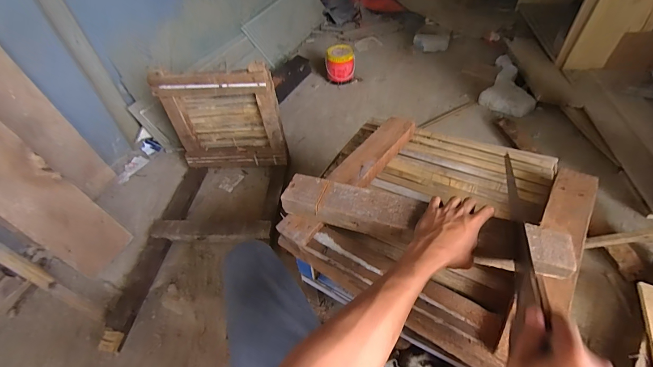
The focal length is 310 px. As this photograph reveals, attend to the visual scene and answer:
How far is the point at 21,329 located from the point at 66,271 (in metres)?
0.197

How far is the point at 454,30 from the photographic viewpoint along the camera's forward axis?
6.642 feet

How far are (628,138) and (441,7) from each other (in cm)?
164.1

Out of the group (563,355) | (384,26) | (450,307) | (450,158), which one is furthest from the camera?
(384,26)

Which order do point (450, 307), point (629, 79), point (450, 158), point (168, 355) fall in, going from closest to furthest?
point (450, 307), point (450, 158), point (168, 355), point (629, 79)

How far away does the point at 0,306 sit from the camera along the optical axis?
0.923 metres

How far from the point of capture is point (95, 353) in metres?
0.807

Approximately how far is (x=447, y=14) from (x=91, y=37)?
2164 millimetres

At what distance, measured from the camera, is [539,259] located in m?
0.412

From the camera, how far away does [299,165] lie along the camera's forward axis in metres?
1.263

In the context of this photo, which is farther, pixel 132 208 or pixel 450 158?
pixel 132 208

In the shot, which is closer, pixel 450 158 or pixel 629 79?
pixel 450 158

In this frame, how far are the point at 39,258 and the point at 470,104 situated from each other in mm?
1865

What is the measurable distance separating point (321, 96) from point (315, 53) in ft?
1.757

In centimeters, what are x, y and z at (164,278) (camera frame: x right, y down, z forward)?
(-51.4, 30.1, 94.9)

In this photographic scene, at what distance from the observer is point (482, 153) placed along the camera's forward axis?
26.73 inches

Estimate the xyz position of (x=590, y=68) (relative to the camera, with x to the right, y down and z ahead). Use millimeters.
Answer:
(1216, -530, 1479)

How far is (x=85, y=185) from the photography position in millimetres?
1149

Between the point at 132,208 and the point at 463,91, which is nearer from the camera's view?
the point at 132,208

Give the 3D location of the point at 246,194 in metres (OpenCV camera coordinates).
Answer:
(-0.317, 0.045, 1.200)

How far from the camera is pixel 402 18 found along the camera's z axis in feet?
7.389

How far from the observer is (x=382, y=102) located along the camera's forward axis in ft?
5.053

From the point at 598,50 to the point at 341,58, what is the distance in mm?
1160
